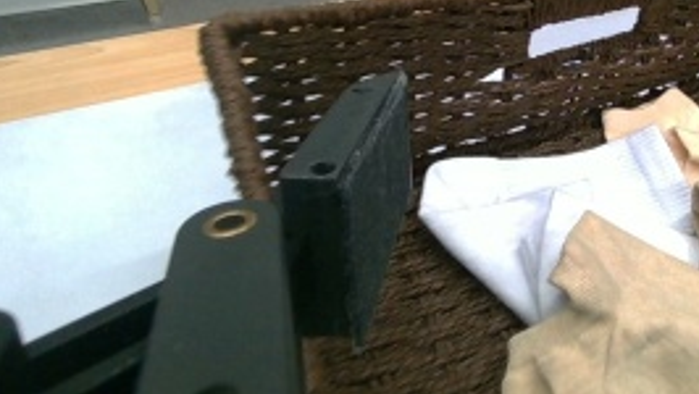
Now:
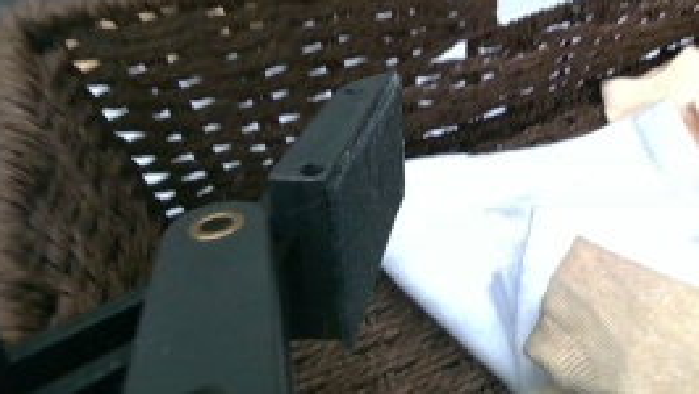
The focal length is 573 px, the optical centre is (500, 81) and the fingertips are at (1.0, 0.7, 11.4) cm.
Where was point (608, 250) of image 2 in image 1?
[609, 222]
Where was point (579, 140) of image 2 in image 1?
[584, 153]
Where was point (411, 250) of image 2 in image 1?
[456, 221]
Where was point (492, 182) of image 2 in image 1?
[517, 179]
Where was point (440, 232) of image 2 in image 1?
[478, 210]
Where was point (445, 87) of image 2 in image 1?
[485, 103]
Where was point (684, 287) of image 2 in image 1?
[664, 254]
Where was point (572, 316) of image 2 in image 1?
[584, 258]
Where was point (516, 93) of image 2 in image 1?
[535, 114]
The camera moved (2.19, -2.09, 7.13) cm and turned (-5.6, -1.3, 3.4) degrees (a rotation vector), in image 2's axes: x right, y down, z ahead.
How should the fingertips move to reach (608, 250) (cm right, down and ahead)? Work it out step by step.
Same point in image 1: (609, 222)
Lens distortion: small
With the camera's turn undone = (609, 222) rotated by (5.6, 1.3, -3.4) degrees = (627, 157)
Parallax in y = 157 - 250 = -93 px
Pixels from centre = 157 - 81 = 76 px
Depth = (focal length * move down - pixels from centre * move ahead) / parallax = (573 * (-2.09) - 76 * 7.13) / (-93) = (-1197.57 - 541.88) / (-93) = -1739.45 / (-93) = 18.7 cm
Right of the camera = (x - centre x) * depth / focal length = (608 - 500) * 18.7 / 573 = 3.5 cm
Down from the camera = (y - centre y) * depth / focal length = (250 - 81) * 18.7 / 573 = 5.5 cm
From the fingertips = (right, down, depth) - fingertips = (3.5, 5.5, 18.7) - (1.0, 0.7, 11.4) = (2.5, 4.8, 7.3) cm
Would closing now pinch that exact spot? no
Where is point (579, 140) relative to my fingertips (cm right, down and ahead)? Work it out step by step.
Same point in image 1: (584, 153)
Lens distortion: small
With the camera's turn undone = (584, 153) rotated by (5.6, 1.3, -3.4) degrees = (599, 91)
Parallax in y = 91 - 140 = -49 px
Pixels from centre = 91 - 81 = 10 px
Depth = (focal length * move down - pixels from centre * move ahead) / parallax = (573 * (-2.09) - 10 * 7.13) / (-49) = (-1197.57 - 71.3) / (-49) = -1268.87 / (-49) = 25.9 cm
Right of the camera = (x - centre x) * depth / focal length = (579 - 500) * 25.9 / 573 = 3.6 cm
Down from the camera = (y - centre y) * depth / focal length = (140 - 81) * 25.9 / 573 = 2.7 cm
From the fingertips = (right, down, depth) - fingertips = (3.6, 2.7, 25.9) - (1.0, 0.7, 11.4) = (2.6, 2.0, 14.5) cm
Would closing now pinch that exact spot? no
